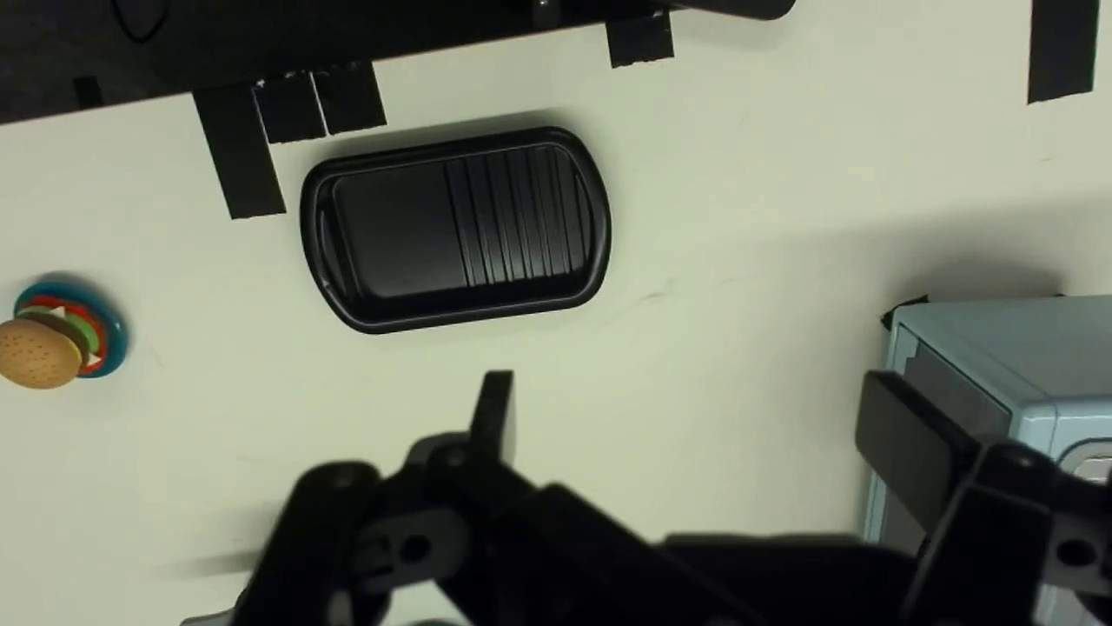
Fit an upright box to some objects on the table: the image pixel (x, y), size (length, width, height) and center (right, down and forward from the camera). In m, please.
black rectangular tray: [517, 223], [0.252, 0.151, 0.024], [-0.083, -0.068, 0.545] m

